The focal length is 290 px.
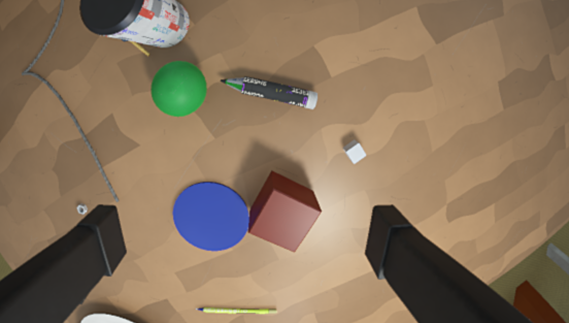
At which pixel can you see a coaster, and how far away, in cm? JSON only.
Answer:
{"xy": [210, 216], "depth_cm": 34.0}

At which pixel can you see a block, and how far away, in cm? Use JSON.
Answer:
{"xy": [354, 151], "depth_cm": 31.5}

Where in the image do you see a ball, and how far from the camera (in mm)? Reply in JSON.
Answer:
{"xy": [178, 89], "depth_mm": 245}

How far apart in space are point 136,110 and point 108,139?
0.176ft

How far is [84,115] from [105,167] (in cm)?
7.3

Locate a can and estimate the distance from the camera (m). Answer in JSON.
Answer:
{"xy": [132, 8], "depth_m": 0.152}

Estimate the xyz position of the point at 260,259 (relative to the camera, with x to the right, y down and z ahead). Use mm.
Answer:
(-31, 130, 369)

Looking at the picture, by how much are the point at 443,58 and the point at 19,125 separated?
1.878 feet

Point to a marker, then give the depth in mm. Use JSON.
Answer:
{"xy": [273, 91], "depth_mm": 289}

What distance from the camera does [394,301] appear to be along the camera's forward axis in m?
0.415

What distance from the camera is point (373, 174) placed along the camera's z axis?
1.130 feet

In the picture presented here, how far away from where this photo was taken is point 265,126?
0.318m

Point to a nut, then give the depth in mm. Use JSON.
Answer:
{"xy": [79, 208], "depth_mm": 325}

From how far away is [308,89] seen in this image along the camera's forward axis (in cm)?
30.9

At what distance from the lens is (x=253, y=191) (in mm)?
339

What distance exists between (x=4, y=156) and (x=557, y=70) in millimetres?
892

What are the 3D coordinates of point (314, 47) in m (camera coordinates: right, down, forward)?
(0.034, -0.122, 0.296)

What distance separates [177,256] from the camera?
36.0cm

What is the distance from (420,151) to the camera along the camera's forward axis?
34.0cm

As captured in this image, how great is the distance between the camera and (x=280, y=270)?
1.236ft
